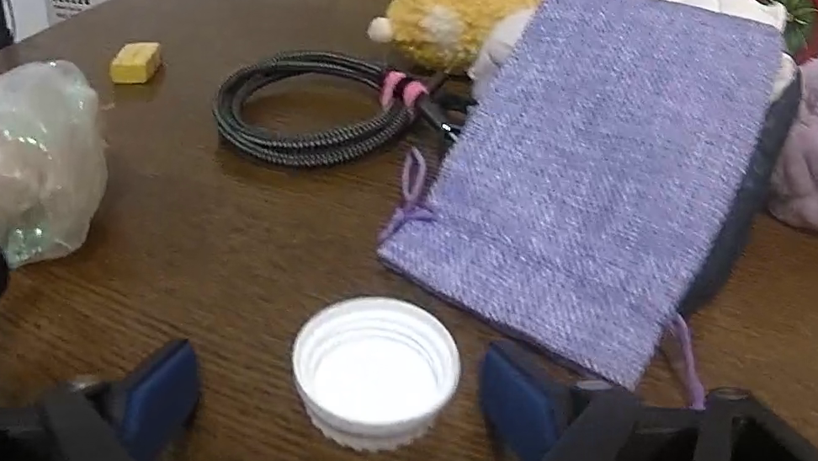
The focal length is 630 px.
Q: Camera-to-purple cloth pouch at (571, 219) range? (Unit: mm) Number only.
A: 184
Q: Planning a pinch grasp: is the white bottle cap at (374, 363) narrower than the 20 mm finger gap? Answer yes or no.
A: No
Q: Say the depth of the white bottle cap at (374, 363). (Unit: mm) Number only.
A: 152
